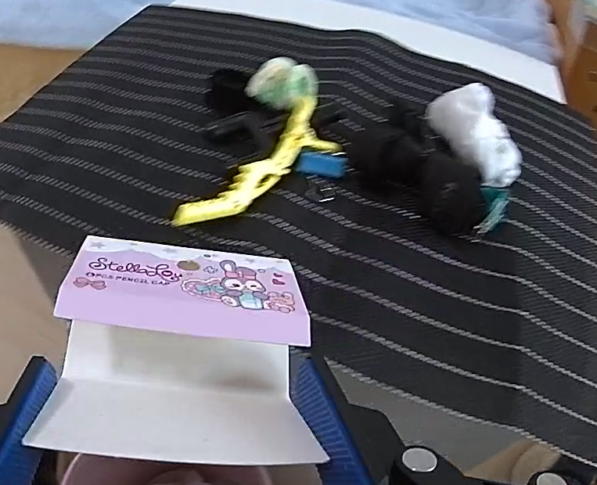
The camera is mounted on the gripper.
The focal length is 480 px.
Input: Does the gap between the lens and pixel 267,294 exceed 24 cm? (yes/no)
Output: No
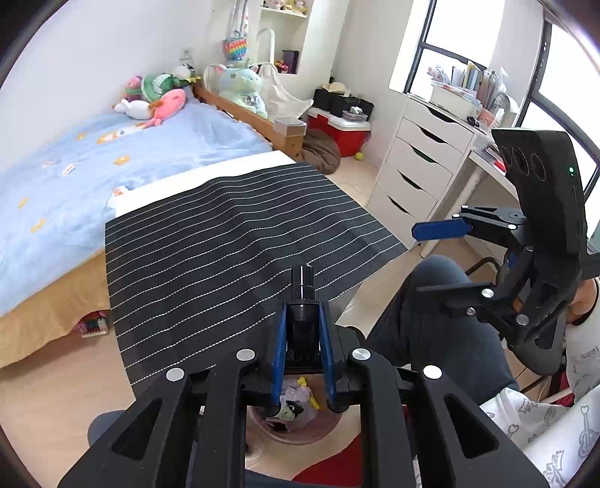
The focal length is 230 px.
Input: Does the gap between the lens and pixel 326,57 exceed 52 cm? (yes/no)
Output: Yes
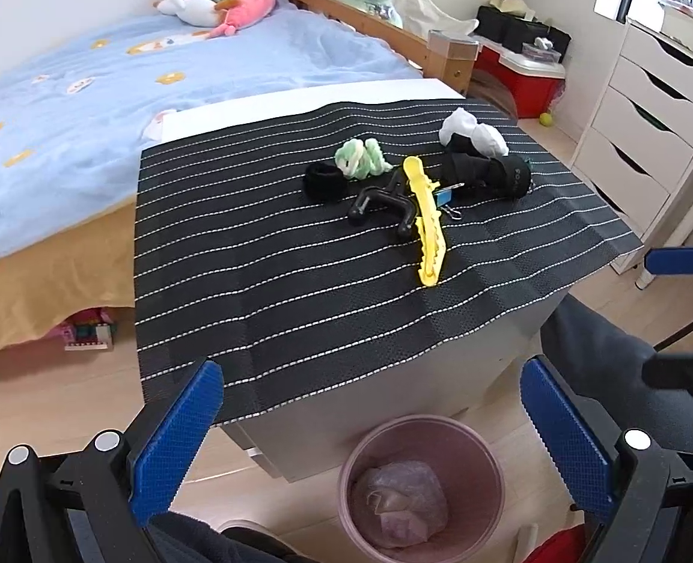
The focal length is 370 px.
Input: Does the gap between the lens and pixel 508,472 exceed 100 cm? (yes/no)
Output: No
